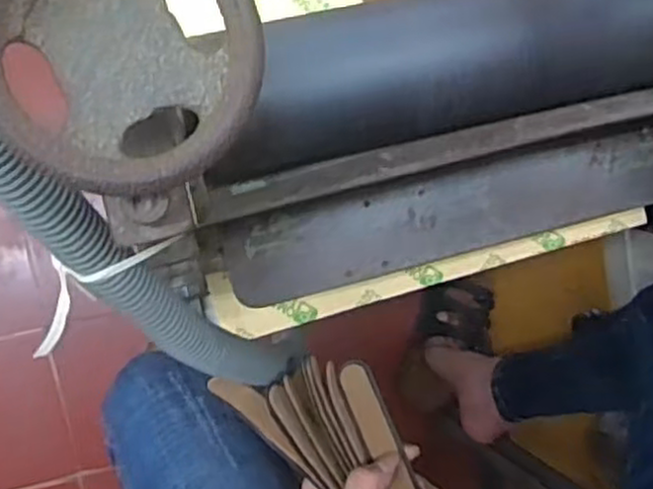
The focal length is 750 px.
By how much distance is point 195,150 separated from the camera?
21.8 centimetres

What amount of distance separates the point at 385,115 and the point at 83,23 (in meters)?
0.199

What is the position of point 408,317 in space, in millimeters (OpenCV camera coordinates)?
(125, 112, 1162)

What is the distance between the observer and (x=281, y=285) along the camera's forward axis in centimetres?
44.6

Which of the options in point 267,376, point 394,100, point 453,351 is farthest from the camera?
point 453,351

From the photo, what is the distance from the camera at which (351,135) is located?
1.278 ft

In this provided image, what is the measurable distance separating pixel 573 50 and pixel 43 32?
29.2 centimetres

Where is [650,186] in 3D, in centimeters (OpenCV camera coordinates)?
(20.7, -3.8, 48.9)

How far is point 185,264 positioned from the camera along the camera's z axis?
36.8 cm

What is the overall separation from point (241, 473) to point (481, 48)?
29.7cm

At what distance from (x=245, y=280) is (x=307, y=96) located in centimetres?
12.3

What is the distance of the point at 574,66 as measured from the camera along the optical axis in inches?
16.34

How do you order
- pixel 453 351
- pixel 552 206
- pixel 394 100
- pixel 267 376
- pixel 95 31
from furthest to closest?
pixel 453 351, pixel 552 206, pixel 267 376, pixel 394 100, pixel 95 31

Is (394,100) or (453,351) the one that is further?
(453,351)

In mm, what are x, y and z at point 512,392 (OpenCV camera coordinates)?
(210, 168, 867)

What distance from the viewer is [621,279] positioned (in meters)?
1.017

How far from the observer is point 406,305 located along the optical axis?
1171mm

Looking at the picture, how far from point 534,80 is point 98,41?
0.265 m

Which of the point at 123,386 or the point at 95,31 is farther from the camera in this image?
the point at 123,386

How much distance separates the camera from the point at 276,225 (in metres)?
0.445

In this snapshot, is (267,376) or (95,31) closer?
(95,31)

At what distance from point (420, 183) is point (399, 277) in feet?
0.342

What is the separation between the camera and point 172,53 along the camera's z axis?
227 millimetres
